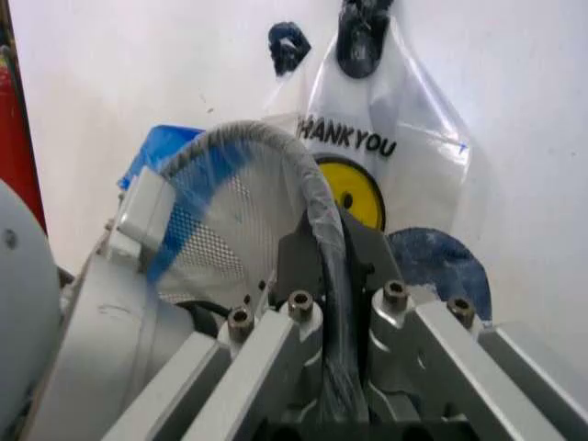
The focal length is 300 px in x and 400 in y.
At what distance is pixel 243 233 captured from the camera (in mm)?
190

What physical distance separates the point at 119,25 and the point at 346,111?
434 mm

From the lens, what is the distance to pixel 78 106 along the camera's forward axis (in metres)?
0.621

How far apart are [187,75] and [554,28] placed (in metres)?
0.480

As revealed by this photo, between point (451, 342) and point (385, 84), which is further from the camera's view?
point (385, 84)

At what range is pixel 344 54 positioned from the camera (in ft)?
1.171

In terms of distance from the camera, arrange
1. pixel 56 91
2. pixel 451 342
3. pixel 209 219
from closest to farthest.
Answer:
pixel 451 342, pixel 209 219, pixel 56 91

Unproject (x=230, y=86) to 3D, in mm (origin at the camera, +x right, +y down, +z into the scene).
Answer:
(-95, -159, 468)

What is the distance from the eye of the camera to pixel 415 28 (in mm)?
349

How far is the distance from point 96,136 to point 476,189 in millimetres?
690

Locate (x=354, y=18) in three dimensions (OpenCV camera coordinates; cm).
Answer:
(7.4, -17.8, 34.7)

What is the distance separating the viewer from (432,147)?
34.4 cm

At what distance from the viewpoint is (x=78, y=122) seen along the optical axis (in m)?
0.633

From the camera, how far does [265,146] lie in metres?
0.149

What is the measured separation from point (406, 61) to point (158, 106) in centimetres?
41.7

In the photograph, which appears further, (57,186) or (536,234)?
(57,186)

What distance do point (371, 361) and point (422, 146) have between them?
0.313 meters

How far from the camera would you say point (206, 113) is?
497 millimetres

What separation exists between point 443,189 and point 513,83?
0.110 meters

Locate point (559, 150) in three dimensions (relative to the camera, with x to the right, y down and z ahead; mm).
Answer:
(291, -59, 321)

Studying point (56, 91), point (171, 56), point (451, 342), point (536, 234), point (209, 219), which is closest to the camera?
point (451, 342)

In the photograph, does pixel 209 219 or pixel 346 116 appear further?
pixel 346 116

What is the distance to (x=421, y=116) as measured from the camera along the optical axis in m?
0.348
